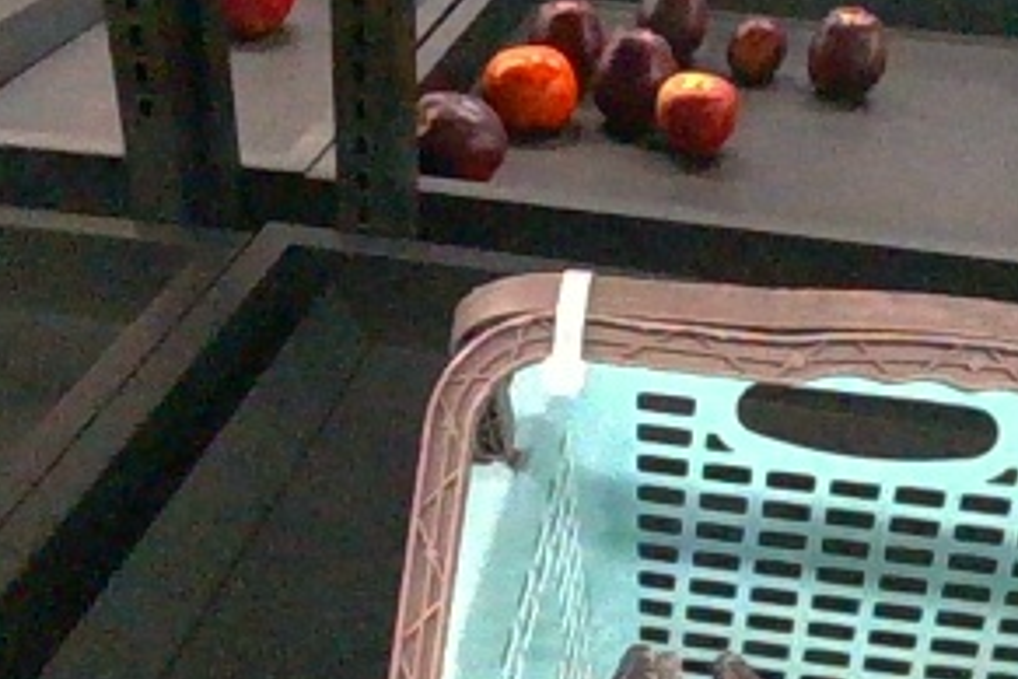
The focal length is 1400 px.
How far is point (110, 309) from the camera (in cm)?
96.7
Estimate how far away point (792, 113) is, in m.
1.321
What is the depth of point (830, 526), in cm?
59.9
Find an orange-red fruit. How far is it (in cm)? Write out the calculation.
Position in the image: (529, 85)
Opposite edges: (481, 91), (575, 91)
Span in the image = 575 − 481 = 94 px
Physical span ≈ 8.4 cm
Depth = focal length × physical span / span in the image = 1400 × 8.4 / 94 = 125.1 cm
